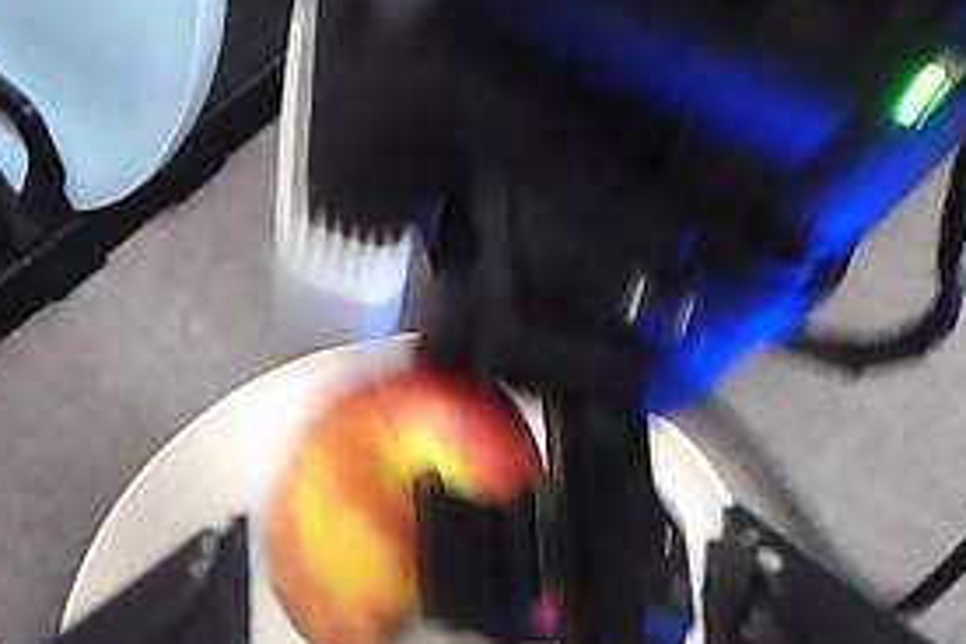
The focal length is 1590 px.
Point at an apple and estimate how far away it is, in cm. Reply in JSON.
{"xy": [341, 512], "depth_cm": 27.4}
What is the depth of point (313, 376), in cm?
50.9
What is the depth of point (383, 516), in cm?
27.0
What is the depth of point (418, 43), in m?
0.25
